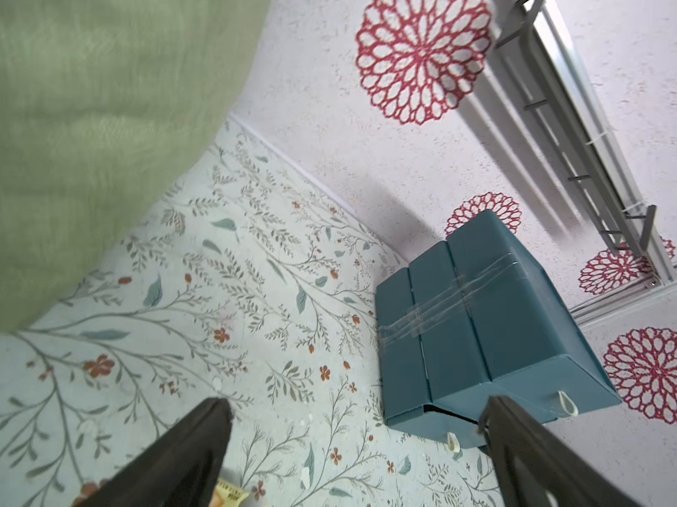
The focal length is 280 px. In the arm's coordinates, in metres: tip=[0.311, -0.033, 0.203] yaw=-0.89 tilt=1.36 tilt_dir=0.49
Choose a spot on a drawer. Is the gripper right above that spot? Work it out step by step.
Drawer: pixel (475, 333)
Spot straight below the gripper: (168, 494)
Gap right in the image: about 0.218 m
Gap up in the image: about 0.142 m
Image right, in the arm's axes = (cos(yaw), sin(yaw)) = (cos(-0.89), sin(-0.89)) = (0.629, -0.777)
Image up, in the arm's axes = (-sin(yaw), cos(yaw)) = (0.777, 0.629)
Move = gap right * image right + gap up * image up = 0.218 * (0.629, -0.777) + 0.142 * (0.777, 0.629) = (0.247, -0.080) m
Goal = tip + move = (0.311, -0.033) + (0.247, -0.080) = (0.558, -0.113) m
Length of the move = sqrt(0.247^2 + (-0.080)^2) = 0.260 m
Lined up (within 0.02 m)? 0.260 >= 0.02, so no
